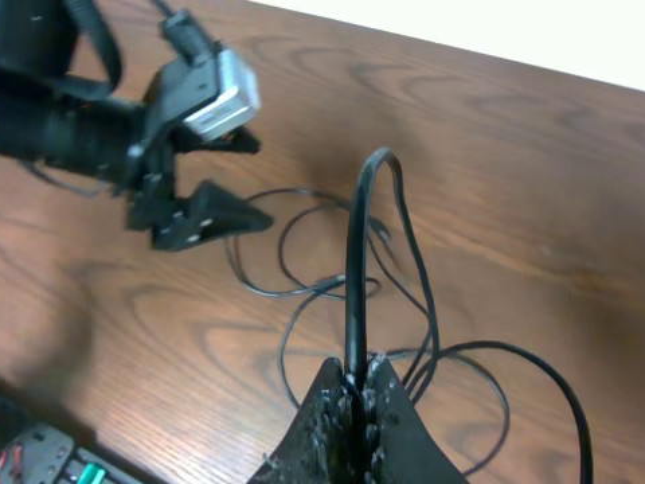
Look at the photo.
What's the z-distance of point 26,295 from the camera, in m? approx. 0.618 metres
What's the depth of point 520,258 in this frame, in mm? approx. 543 millimetres
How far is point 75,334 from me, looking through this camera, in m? approx. 0.584 metres
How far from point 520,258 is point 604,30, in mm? approx. 341 millimetres
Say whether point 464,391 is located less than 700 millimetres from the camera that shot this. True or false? true
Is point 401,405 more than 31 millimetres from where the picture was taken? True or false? true
